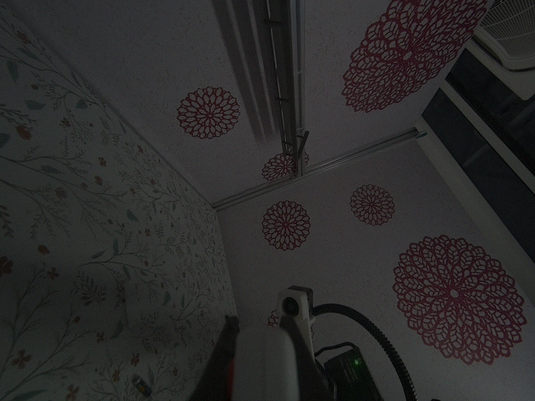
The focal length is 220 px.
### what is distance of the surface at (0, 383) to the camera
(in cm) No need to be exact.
Approx. 18 cm

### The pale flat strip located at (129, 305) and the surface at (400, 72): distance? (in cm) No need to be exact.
Approx. 88 cm

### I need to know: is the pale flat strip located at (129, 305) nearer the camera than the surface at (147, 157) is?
Yes

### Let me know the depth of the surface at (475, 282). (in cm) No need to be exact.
Approx. 81 cm

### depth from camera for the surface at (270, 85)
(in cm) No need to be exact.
Approx. 60 cm

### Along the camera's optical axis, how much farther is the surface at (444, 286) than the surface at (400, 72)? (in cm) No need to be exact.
Approx. 12 cm

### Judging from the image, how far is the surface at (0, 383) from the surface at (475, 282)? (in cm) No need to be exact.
Approx. 114 cm

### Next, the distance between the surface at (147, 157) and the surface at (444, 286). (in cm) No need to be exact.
Approx. 103 cm

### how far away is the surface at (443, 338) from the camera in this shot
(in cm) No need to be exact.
Approx. 76 cm

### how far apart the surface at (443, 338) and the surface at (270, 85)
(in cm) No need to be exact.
Approx. 94 cm

